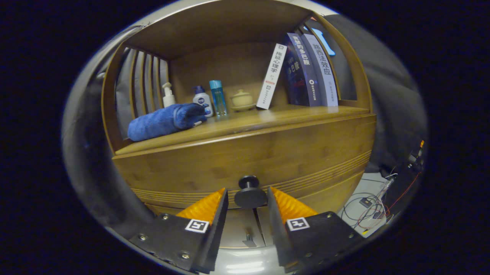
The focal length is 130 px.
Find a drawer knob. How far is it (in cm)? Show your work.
Position in the image: (250, 194)
Opposite edges: (236, 192), (265, 192)
Span in pixels = 265 - 236 = 29 px
Real span ≈ 3.1 cm
Depth = focal length · real span / span in pixels = 130 · 3.1 / 29 = 13.9 cm
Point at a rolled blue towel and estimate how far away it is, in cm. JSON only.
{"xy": [164, 121], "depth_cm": 18.7}
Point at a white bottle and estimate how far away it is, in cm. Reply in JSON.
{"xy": [203, 101], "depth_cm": 39.6}
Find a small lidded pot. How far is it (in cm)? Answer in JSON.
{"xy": [242, 100], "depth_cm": 37.4}
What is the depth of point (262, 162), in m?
0.155
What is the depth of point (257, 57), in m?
0.407
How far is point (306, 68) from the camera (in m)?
0.234
